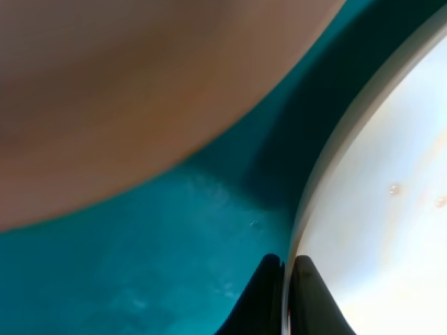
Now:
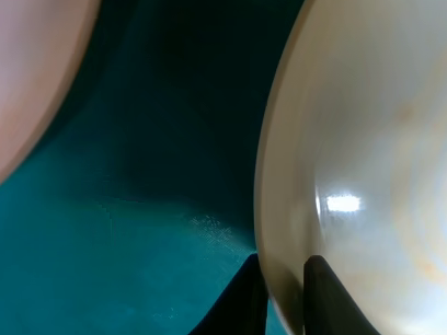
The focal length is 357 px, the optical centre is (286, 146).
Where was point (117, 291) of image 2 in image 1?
[253, 230]
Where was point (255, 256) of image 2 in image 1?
on the gripper
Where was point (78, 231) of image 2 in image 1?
[231, 171]
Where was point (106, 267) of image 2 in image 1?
[249, 206]
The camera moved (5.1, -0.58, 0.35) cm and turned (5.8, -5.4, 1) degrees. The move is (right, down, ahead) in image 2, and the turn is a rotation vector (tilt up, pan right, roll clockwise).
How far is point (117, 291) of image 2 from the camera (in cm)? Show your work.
Match in image 1: (253, 230)
Lens distortion: small
Corrected for the turn = (253, 230) rotated by (-5.8, 5.4, -1) degrees = (288, 269)
Shift in x = 288 - 117 = 171 px
Pixels from centre = 288 - 286 = 2 px
Depth = (focal length · move right - pixels from centre · move ahead) / shift = (357 · 5.1 - 2 · 0.35) / 171 = (1820.7 - 0.7) / 171 = 1820 / 171 = 10.6 cm
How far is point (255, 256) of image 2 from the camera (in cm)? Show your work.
Match in image 1: it moves with the camera, so can't triangulate
Depth ≈ 9.0 cm
